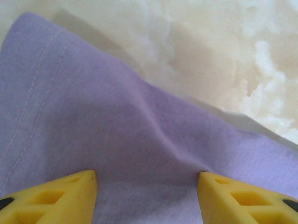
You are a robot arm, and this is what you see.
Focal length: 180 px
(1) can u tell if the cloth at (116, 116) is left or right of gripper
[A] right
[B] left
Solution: B
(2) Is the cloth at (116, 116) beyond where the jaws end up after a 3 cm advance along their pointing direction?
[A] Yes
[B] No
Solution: B
